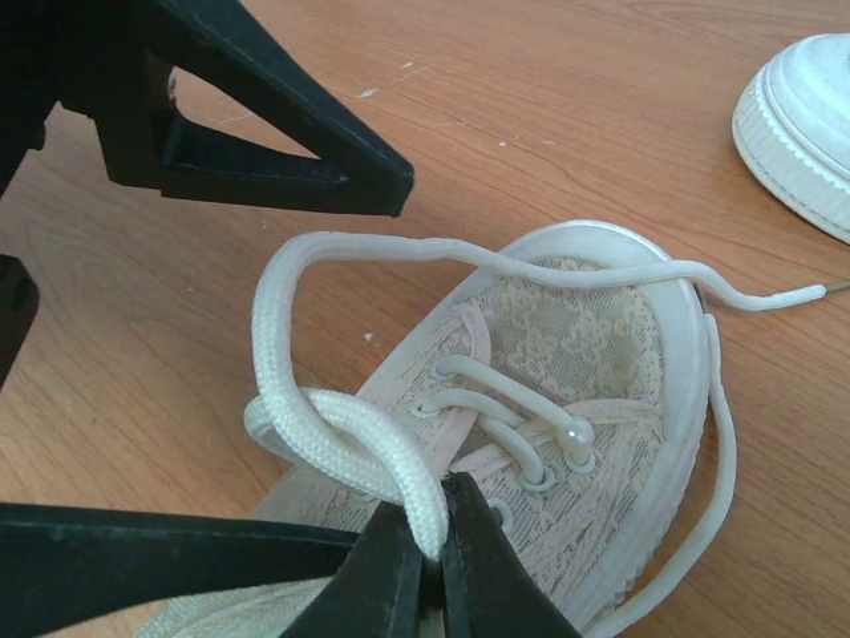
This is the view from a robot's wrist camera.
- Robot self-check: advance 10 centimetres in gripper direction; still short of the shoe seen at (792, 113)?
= yep
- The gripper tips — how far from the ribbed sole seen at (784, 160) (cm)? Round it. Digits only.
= 23
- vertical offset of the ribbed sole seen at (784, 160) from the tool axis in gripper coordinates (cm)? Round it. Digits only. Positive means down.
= -4
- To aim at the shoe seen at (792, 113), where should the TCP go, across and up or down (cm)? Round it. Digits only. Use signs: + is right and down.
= 15, -6
